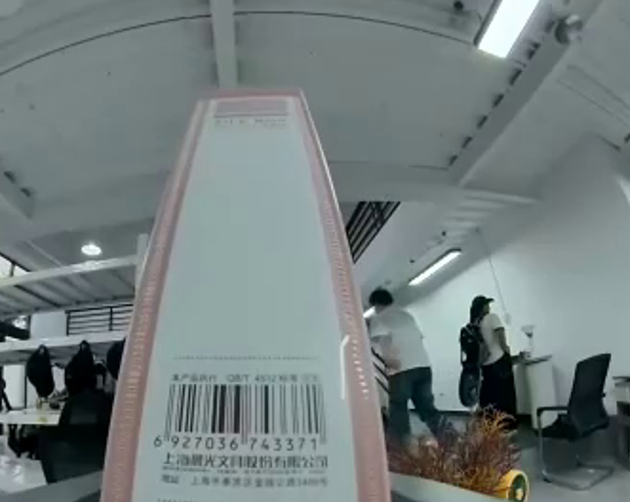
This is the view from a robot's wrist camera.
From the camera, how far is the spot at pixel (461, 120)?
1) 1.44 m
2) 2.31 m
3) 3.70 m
2
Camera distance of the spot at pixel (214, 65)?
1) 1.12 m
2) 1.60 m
2
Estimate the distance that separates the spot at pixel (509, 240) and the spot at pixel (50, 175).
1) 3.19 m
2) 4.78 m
2
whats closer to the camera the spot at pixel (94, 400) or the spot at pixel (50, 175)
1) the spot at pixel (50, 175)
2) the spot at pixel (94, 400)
2
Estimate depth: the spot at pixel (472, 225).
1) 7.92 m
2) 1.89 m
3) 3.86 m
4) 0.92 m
3
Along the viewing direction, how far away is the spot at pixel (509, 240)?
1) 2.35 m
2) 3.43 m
2
